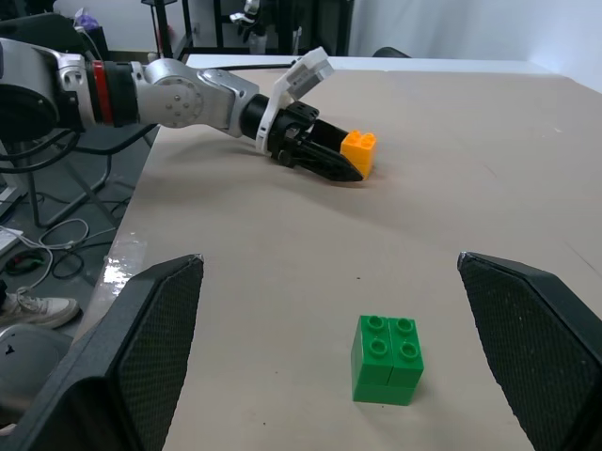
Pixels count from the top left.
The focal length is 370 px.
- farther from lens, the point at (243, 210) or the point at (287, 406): the point at (243, 210)
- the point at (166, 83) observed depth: 34.8cm
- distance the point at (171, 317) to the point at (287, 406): 14.8cm
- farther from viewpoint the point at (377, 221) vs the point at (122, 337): the point at (377, 221)
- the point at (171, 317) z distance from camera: 7.8cm
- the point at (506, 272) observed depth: 8.1cm
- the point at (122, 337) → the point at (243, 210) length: 28.1cm
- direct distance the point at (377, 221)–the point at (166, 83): 23.7cm
